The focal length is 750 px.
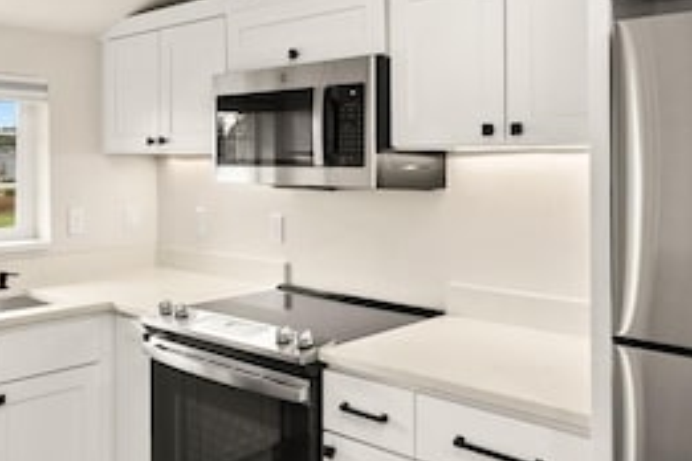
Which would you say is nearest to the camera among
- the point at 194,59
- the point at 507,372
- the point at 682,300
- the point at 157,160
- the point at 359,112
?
the point at 682,300

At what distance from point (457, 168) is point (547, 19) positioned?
71 cm

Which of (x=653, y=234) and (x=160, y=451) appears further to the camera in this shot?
(x=160, y=451)

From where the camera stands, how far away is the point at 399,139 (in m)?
2.34

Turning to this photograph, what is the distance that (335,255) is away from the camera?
2978mm

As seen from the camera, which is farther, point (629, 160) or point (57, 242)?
point (57, 242)

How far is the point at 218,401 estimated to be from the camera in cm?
239

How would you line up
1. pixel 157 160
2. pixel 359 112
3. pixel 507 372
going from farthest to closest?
pixel 157 160
pixel 359 112
pixel 507 372

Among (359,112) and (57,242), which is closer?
(359,112)

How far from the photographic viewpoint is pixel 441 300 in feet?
8.73

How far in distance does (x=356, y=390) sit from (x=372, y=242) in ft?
2.86

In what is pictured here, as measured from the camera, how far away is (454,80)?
218 cm

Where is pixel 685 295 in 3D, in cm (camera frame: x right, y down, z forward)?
(61, 11, 138)

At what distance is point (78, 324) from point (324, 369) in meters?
1.14

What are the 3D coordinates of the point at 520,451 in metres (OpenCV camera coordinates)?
(0.39, 0.49, 1.77)

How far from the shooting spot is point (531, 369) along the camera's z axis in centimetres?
199

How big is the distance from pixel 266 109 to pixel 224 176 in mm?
338

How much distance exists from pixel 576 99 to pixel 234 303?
1.45 meters

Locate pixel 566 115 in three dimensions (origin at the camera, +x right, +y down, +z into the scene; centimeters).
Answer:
(57, -31, 197)

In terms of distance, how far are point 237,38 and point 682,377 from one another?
6.50 ft

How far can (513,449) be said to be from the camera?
70.1 inches

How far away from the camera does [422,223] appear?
2.68 metres

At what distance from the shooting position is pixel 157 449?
8.66 feet
